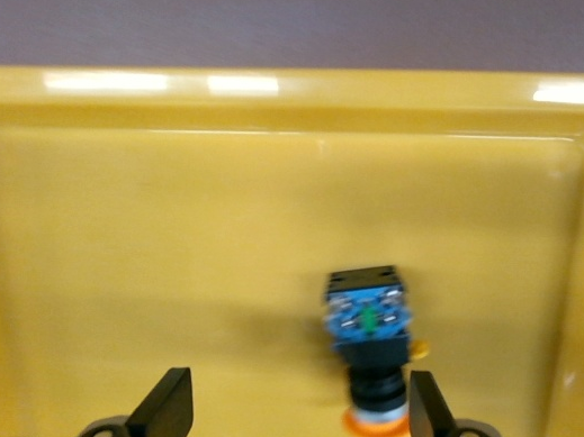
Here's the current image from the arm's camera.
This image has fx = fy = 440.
Move the end effector until it points at the yellow tray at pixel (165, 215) — how far in each direction, sideways and vertical (centimeters)? Slide 6.8 cm left and 6.0 cm up.
By how much should the gripper move forward to bring its tips level with the yellow tray (centimeters)? 5.2 cm in the pointing direction.
